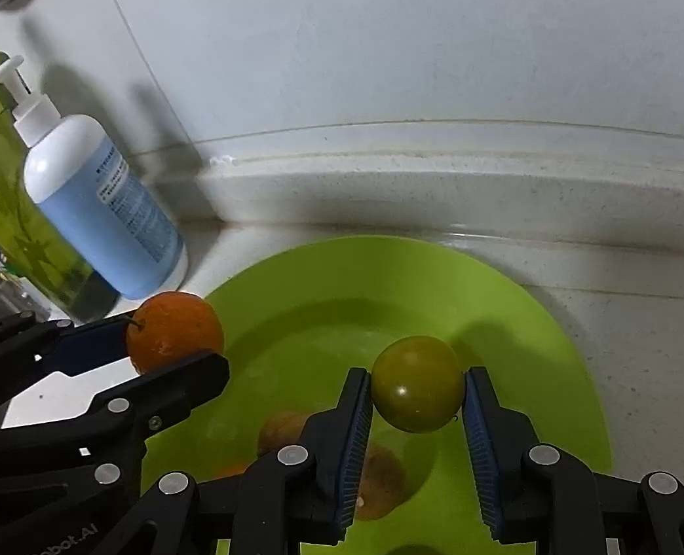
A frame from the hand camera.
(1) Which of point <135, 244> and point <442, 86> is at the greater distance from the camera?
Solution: That would be point <135, 244>.
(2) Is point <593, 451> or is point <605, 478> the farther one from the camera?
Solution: My answer is point <593, 451>.
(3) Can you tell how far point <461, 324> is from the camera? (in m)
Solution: Close to 0.165 meters.
